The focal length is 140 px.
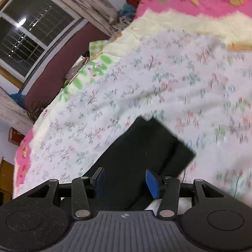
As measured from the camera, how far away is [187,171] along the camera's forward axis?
0.549 feet

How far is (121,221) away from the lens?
0.159 ft

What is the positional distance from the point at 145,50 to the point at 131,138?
29.2 cm

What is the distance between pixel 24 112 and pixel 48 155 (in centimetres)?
163.3

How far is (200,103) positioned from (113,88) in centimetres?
24.7

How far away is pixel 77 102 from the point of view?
48.1 centimetres

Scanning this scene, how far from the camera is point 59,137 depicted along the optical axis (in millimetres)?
494

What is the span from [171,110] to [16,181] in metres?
0.97

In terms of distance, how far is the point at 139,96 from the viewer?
31.4 cm

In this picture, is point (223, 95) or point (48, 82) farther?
point (48, 82)

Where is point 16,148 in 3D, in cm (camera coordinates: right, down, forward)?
(-163.7, 30.2, 166.5)

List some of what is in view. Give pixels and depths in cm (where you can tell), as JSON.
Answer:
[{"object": "pants", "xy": [154, 149]}, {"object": "barred window", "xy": [24, 43]}, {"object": "sheet", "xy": [202, 87], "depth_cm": 22.1}]

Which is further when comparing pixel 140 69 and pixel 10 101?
pixel 10 101

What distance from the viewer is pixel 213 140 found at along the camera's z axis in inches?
6.43

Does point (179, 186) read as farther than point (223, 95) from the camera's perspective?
No

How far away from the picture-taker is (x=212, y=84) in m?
0.21

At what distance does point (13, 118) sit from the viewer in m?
1.59

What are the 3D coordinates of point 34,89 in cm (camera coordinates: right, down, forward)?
(-127.6, -52.8, 166.7)
